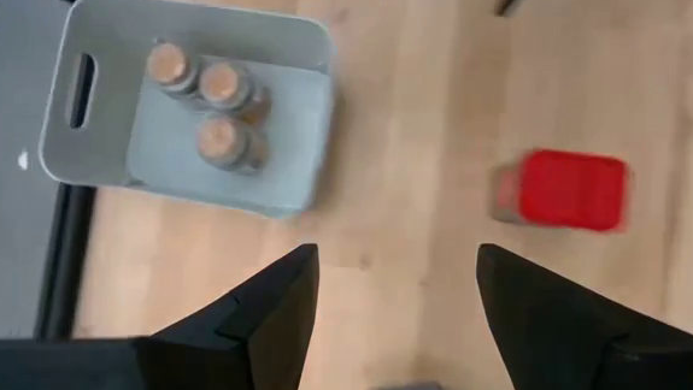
The Euclidean distance from the white bin at x=100, y=136 to point x=171, y=294 measures 14.3 centimeters.
The real-world distance between point x=473, y=291 and point x=86, y=119 is approximately 33.3 centimeters.
The white bin at x=100, y=136 appears at a camera distance of 31.9 centimeters.
Point x=362, y=349 lies at a distance from point x=283, y=277 of about 26.5 centimeters.
Measured from the camera, point x=283, y=277 is 8.3 centimeters away.
Point x=460, y=102 lies at roughly 32.6 centimeters from the camera.
